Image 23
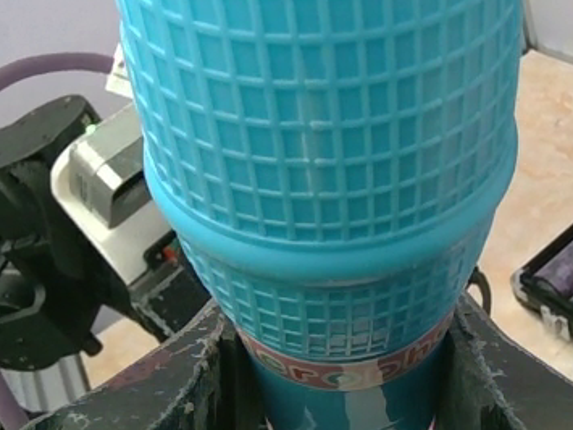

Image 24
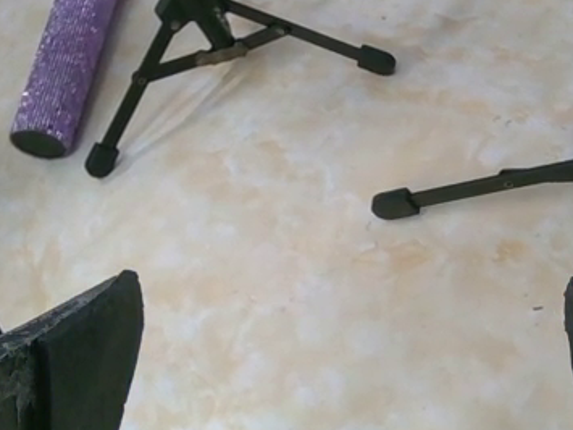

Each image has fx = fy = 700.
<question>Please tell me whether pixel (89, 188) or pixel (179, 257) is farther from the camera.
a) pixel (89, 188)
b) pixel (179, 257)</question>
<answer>a)</answer>
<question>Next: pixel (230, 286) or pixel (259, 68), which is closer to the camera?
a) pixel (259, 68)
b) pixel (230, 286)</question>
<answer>b)</answer>
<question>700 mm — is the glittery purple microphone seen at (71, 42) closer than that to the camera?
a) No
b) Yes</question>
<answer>b)</answer>
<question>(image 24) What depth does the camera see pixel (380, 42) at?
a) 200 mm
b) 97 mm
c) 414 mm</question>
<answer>c)</answer>
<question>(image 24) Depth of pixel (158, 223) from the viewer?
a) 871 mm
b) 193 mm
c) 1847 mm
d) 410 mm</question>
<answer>d)</answer>
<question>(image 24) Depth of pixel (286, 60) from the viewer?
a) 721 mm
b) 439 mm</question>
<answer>b)</answer>
